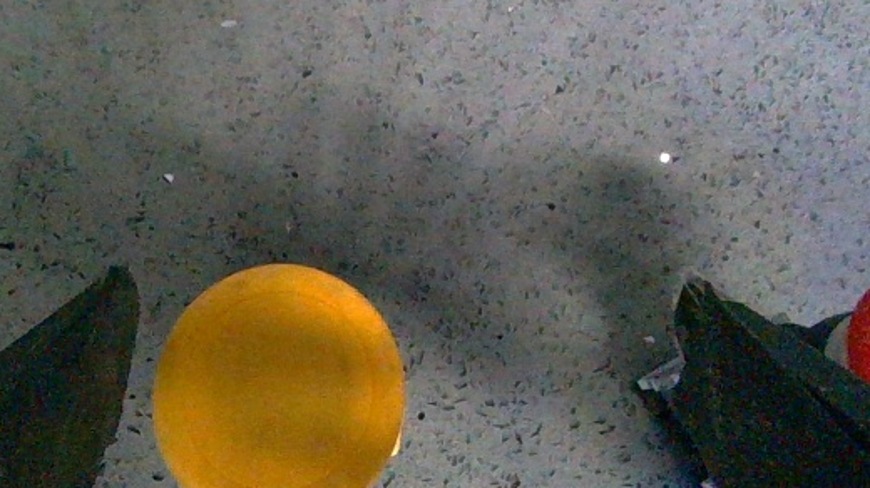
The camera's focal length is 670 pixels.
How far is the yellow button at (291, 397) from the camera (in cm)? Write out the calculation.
Actual size ≈ 3.7 cm
Endpoints: (153, 397), (405, 397)
Size in pixels = 405 - 153 = 252 px
Distance = focal length × actual size / size in pixels = 670 × 3.7 / 252 = 9.8 cm
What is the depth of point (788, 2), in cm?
22.6
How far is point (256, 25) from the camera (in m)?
0.217
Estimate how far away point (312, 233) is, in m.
0.185
